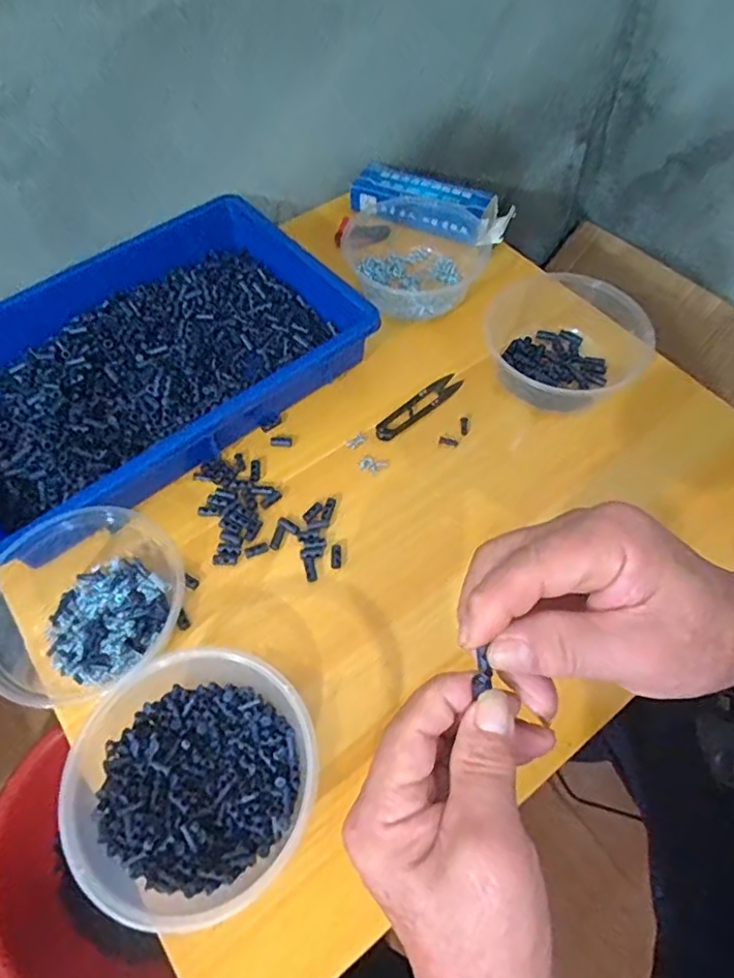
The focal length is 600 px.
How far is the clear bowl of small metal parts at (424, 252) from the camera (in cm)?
61.1
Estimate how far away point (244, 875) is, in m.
0.34
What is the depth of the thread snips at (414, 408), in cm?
53.9
